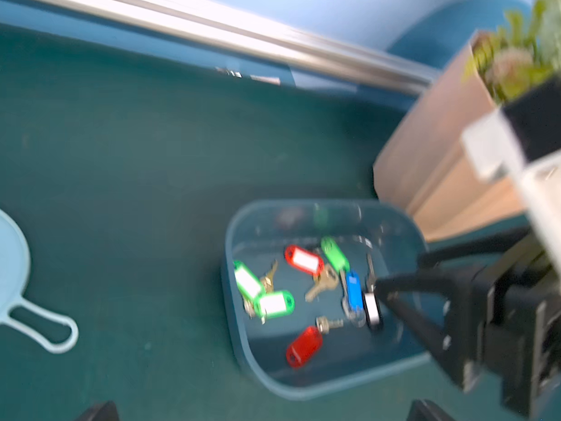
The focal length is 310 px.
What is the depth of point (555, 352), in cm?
14.6
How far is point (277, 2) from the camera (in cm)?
37.9
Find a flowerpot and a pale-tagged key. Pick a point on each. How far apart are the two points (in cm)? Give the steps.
Flowerpot: pixel (428, 181), depth ≈ 36.4 cm
Pale-tagged key: pixel (328, 279), depth ≈ 35.2 cm
Offset in the image plane ≈ 16.3 cm
Depth offset = 36.4 − 35.2 = 1.2 cm
Distance = √(offset in the image plane² + depth offset²) = √(16.3² + 1.2²) = 16.3 cm
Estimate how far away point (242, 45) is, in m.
0.37
